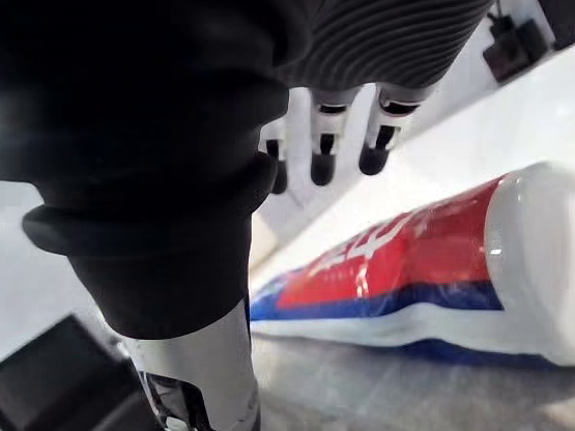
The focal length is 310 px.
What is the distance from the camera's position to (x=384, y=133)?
13.8cm

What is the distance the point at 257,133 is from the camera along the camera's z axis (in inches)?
2.64

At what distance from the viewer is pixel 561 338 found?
0.274ft

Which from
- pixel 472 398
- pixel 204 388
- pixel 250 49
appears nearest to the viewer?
pixel 250 49

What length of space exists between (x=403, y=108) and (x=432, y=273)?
0.198 ft

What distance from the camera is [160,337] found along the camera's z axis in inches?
2.83

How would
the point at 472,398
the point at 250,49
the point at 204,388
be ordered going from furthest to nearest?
the point at 472,398 → the point at 204,388 → the point at 250,49

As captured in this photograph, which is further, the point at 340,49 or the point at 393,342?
the point at 393,342

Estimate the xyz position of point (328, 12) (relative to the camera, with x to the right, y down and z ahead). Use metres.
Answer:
(0.008, -0.040, 0.063)

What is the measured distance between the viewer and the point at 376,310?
120 mm

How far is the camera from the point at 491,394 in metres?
0.115

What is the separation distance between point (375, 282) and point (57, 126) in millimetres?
110

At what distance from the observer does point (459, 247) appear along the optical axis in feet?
0.307

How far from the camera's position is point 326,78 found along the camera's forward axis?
0.275 ft

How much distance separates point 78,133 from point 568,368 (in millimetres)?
143

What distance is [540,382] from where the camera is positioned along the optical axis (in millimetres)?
105

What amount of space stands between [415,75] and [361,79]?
1.6 centimetres

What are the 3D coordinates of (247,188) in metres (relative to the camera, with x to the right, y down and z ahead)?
(-0.008, -0.006, 0.067)

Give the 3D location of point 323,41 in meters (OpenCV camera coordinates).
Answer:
(0.008, -0.039, 0.071)

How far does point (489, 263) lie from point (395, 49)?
0.200 feet

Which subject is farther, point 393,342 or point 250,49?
point 393,342

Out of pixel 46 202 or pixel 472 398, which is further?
pixel 472 398

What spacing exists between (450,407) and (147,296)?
12.3cm
